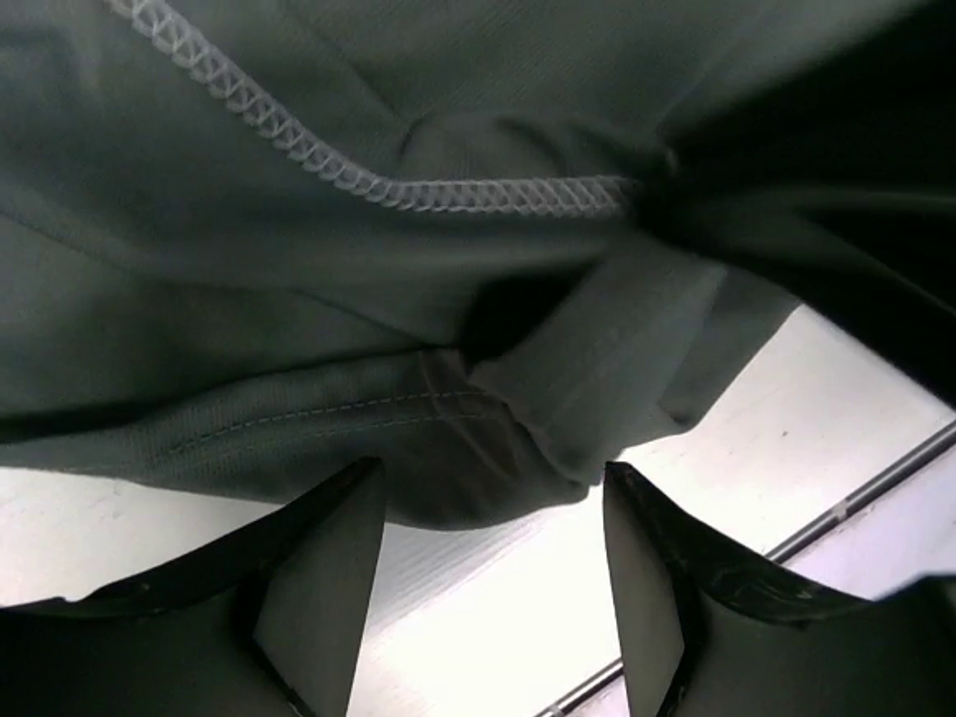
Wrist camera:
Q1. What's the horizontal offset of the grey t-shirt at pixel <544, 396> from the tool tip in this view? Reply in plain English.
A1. My estimate is 12 mm right.

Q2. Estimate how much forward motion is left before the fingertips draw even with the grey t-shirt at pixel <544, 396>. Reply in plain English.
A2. Approx. 15 mm.

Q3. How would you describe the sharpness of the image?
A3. Somewhat soft and grainy

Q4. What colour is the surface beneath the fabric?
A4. White

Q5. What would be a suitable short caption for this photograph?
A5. Gripper above a crumpled garment

